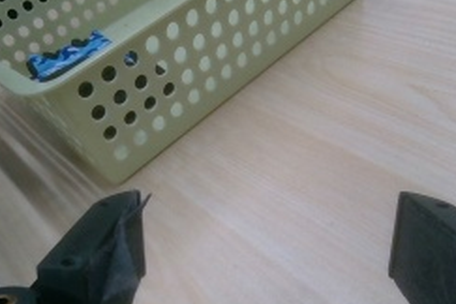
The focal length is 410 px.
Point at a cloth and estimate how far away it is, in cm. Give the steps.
Pixel: (62, 55)
Edge pixels: (30, 71), (110, 40)
Apparent size = sqrt((110 - 30)^2 + (71 - 40)^2) = 86 px
Real size: about 7.0 cm
Depth = focal length * real size / apparent size = 410 * 7.0 / 86 = 33.4 cm
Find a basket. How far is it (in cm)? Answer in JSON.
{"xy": [190, 57], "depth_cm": 24.4}
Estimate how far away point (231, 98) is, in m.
0.289
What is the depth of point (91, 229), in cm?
8.0
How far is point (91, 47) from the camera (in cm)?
33.4
